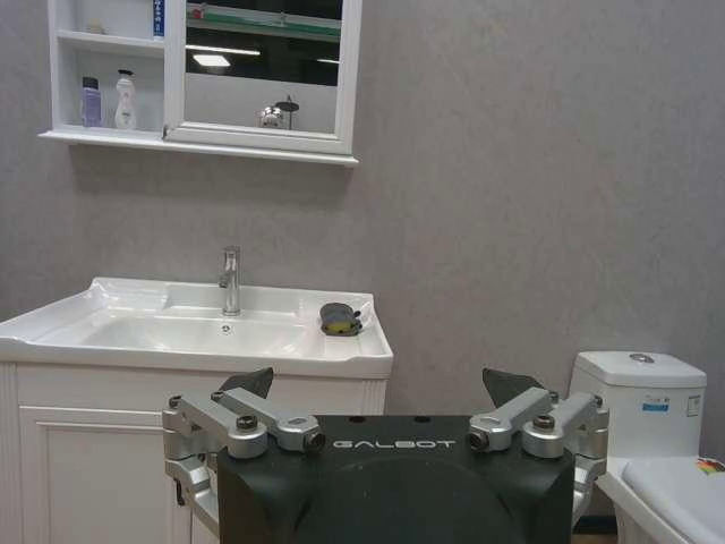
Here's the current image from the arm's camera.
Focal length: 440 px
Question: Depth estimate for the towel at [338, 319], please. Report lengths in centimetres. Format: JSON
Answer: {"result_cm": 114.4}

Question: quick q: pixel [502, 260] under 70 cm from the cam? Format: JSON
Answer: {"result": false}

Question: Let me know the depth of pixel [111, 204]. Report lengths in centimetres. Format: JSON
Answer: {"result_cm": 123.3}

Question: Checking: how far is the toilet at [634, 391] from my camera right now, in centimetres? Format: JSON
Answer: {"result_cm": 127.1}

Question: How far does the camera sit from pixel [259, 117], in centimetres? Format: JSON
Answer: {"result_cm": 115.9}

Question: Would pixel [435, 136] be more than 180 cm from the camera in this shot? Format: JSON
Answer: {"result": false}

